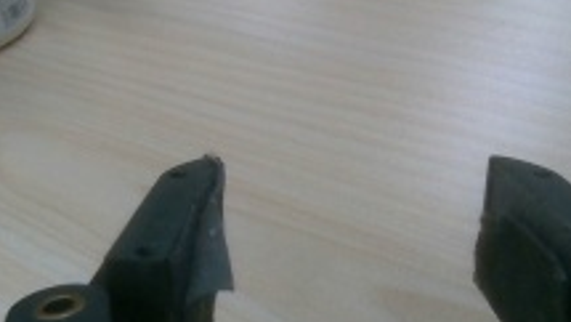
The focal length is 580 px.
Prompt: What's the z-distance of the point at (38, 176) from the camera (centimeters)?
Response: around 20.0 cm

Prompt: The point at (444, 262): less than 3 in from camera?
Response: no

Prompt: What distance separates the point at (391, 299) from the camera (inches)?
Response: around 6.0 in

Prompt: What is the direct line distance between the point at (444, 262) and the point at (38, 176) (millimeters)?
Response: around 138 mm

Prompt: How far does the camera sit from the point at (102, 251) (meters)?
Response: around 0.173 m

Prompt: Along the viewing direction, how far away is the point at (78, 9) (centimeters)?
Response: around 29.3 cm

